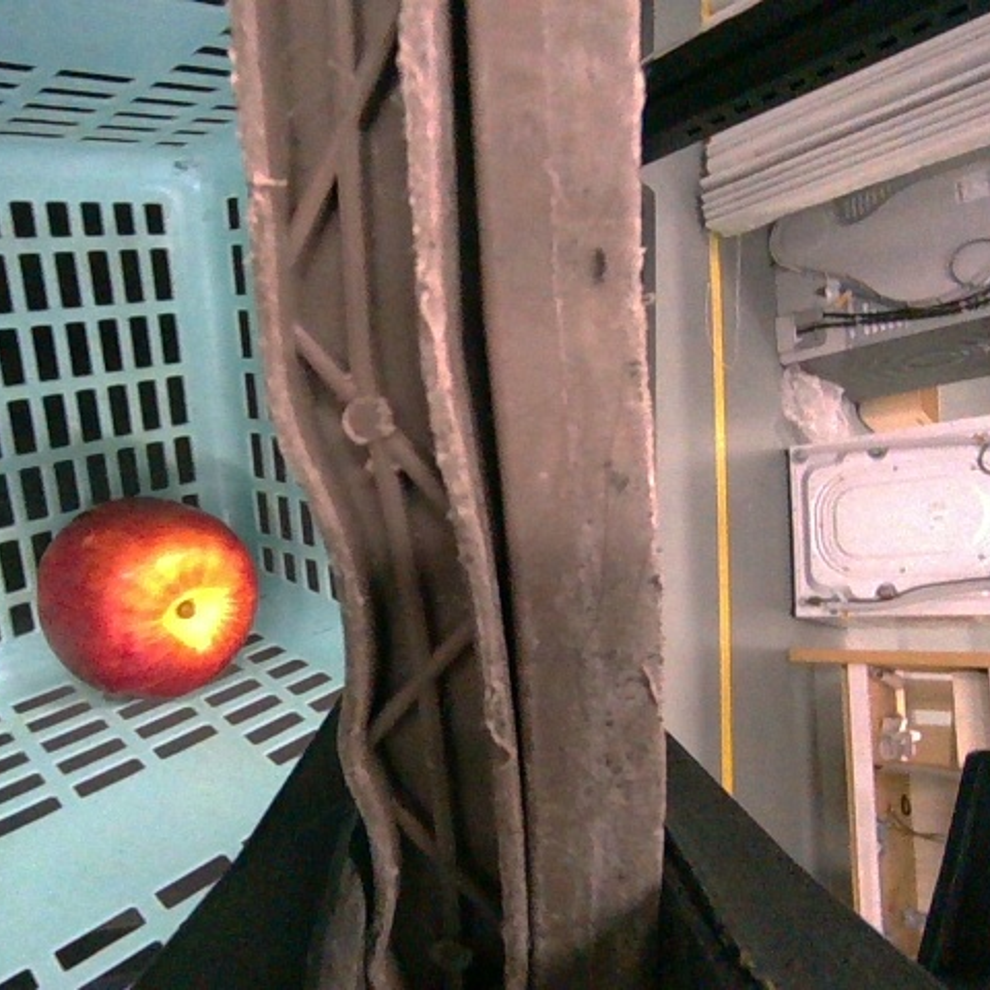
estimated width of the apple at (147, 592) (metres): 0.078
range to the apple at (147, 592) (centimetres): 28.5
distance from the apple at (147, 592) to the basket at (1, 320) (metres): 0.112
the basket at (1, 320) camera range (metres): 0.294
